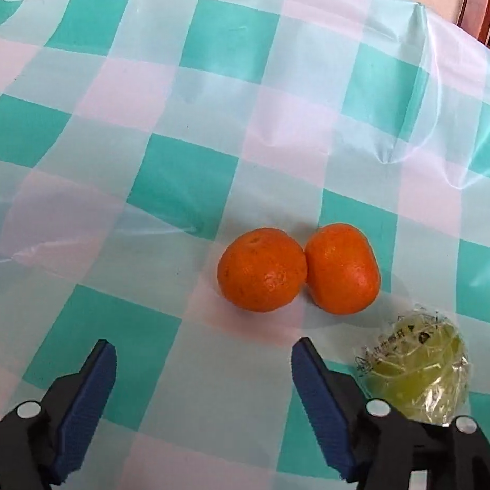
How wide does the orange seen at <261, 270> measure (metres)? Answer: 0.038 metres.
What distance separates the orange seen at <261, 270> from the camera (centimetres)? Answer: 14.0 centimetres.
